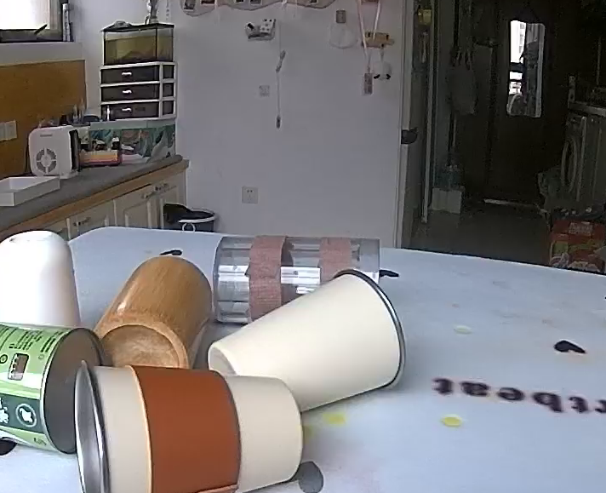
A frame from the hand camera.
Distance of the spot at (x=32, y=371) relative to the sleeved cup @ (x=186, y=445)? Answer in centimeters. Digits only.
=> 10.9
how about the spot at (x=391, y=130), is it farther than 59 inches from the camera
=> yep
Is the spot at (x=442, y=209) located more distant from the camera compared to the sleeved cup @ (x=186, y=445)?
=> yep
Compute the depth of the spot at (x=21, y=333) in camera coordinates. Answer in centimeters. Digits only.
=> 34.0
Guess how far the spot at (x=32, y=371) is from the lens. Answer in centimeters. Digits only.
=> 31.8
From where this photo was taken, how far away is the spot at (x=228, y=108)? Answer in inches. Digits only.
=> 123.6
